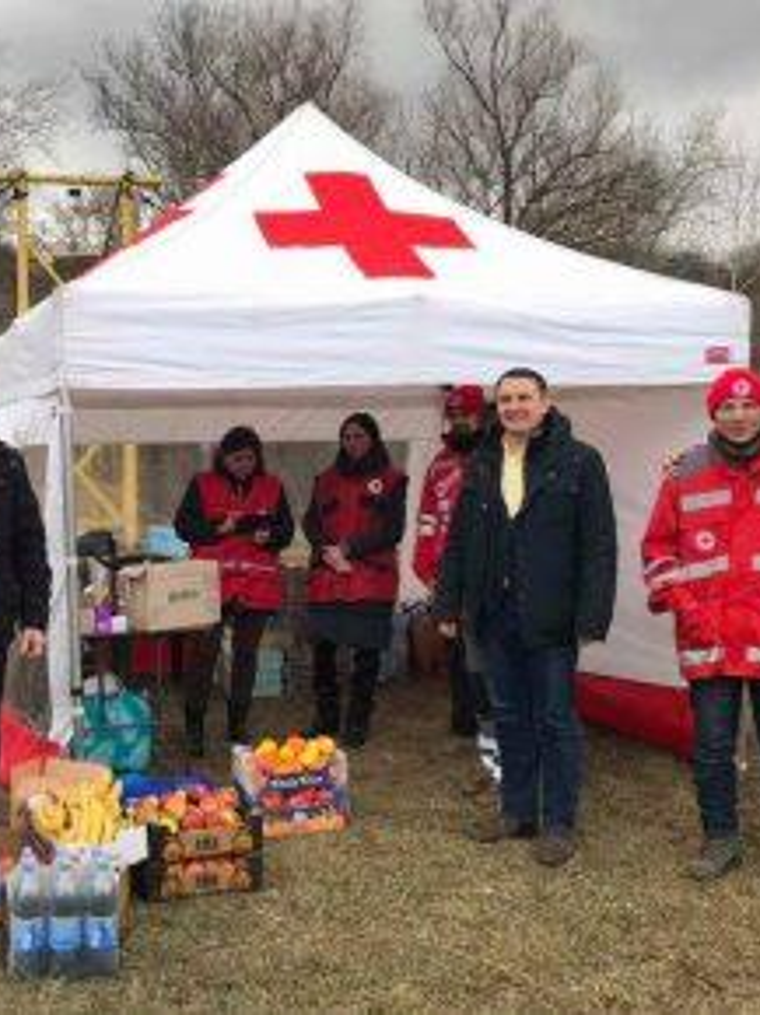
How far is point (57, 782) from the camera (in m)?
4.12
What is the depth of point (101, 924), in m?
3.54
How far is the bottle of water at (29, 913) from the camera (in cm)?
352.9
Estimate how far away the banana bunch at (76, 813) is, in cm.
374.4
